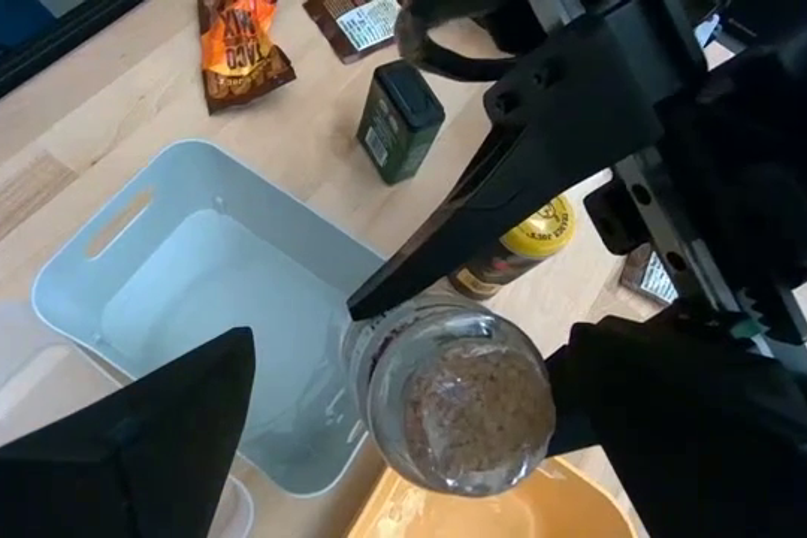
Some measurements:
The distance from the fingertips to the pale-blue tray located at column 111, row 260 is 261 millimetres.
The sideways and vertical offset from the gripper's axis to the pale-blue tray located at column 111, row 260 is 170 millimetres to the left and 47 millimetres down.
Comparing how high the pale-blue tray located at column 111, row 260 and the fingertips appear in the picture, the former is higher.
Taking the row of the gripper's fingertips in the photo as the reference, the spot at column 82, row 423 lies below it.
